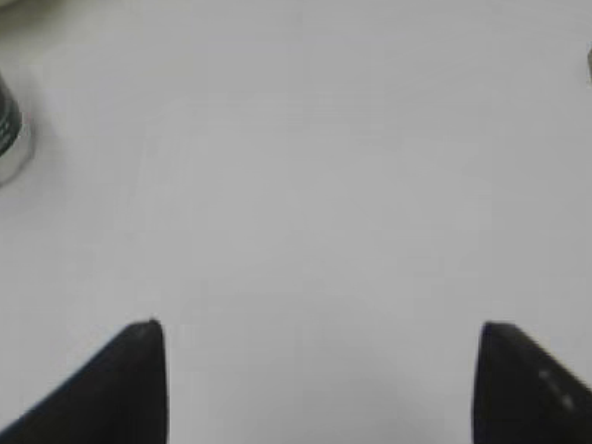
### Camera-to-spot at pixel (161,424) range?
11.9 centimetres.

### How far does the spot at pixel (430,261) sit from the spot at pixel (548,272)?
6.1 centimetres.

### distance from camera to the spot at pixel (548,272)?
38.2 centimetres.

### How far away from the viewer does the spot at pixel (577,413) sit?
8.9 centimetres.

